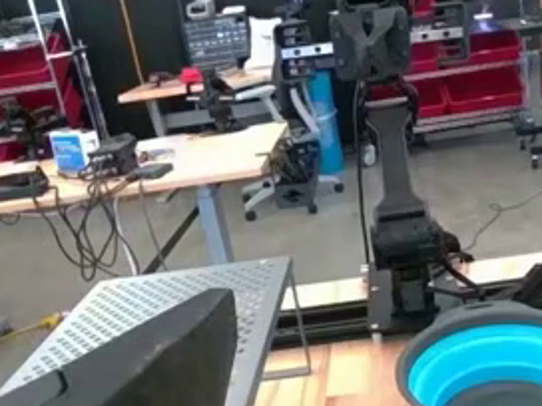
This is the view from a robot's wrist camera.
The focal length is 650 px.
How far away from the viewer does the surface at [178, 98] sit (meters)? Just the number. 3.892
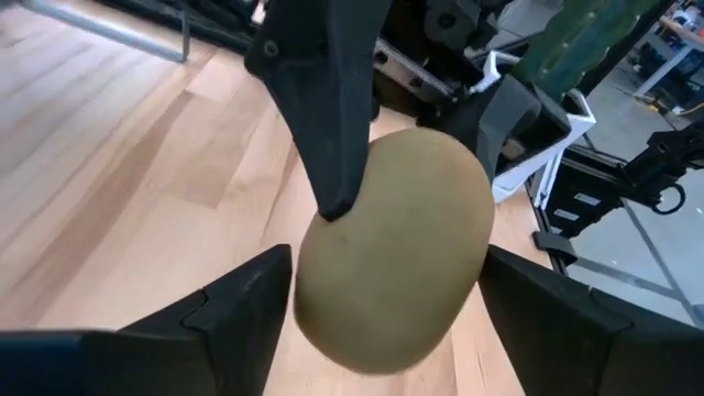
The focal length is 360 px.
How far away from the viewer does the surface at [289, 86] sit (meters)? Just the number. 0.108
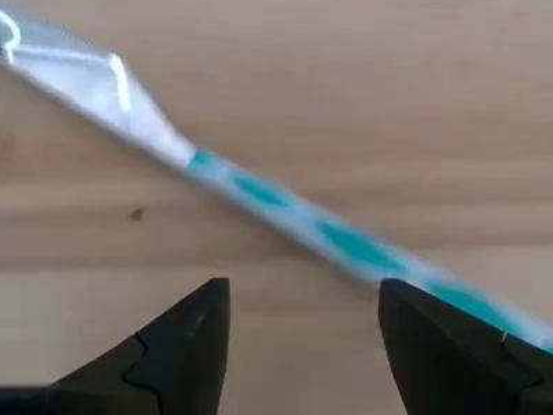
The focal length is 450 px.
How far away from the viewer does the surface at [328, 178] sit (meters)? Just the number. 0.128
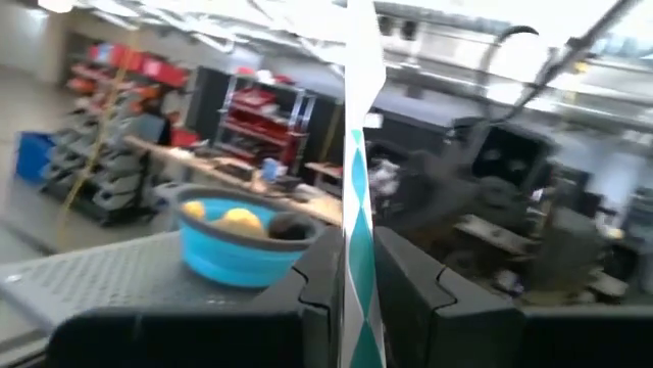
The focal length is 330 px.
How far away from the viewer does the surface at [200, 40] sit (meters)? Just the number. 4.959
